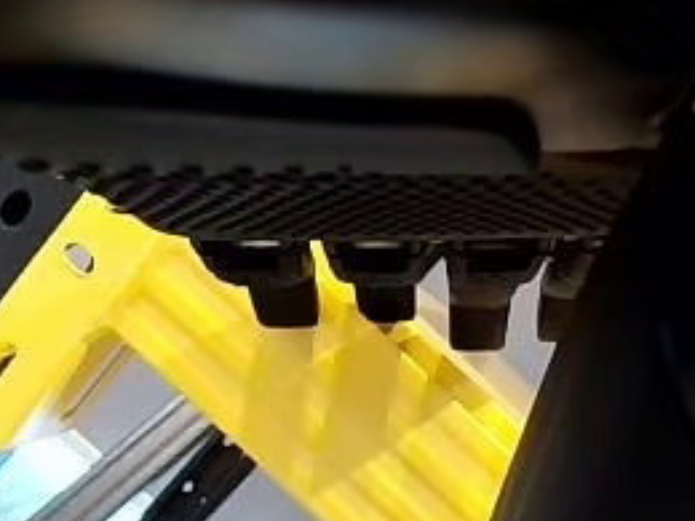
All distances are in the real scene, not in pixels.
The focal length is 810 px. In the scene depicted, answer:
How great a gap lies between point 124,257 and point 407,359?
84 millimetres

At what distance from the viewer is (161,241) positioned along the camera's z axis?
0.768 ft

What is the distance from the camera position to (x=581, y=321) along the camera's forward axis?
6.3 centimetres

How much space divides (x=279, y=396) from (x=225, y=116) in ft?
0.554

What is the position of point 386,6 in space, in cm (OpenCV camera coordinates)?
(0.2, -1.5, 5.1)

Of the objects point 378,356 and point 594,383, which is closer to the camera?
point 594,383

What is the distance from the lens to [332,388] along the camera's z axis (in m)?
0.218

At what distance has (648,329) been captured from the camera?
5.5cm

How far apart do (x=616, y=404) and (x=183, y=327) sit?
0.609 feet

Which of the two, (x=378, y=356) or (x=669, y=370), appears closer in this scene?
(x=669, y=370)

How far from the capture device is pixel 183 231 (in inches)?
3.71

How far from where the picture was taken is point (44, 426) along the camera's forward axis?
0.826 feet

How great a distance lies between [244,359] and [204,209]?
14.3cm

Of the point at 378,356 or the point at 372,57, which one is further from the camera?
the point at 378,356

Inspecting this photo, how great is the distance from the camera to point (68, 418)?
10.16 inches

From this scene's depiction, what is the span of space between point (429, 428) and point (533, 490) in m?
0.149

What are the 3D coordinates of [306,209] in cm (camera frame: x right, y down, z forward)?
(-0.4, -0.5, 8.4)

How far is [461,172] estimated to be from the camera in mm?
65

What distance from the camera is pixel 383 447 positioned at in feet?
0.700

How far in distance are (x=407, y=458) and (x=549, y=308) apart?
8.6 cm

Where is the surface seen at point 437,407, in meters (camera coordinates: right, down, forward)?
(0.024, 0.040, 0.211)
